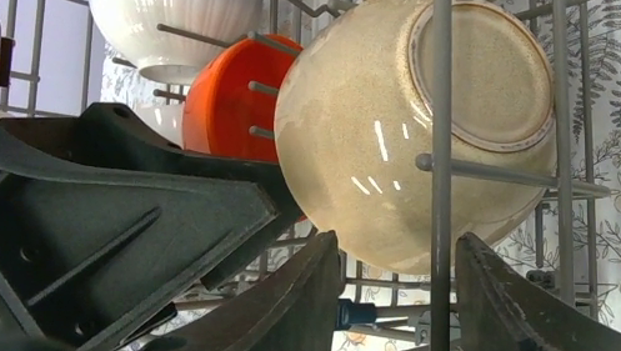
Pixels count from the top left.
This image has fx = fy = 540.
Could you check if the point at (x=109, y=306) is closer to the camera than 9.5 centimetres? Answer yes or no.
no
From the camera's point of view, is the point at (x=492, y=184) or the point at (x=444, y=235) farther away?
point at (x=492, y=184)
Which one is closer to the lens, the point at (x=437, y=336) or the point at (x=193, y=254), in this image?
point at (x=437, y=336)
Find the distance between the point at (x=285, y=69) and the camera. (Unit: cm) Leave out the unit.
32.8
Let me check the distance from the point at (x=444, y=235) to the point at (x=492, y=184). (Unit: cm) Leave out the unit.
4.3
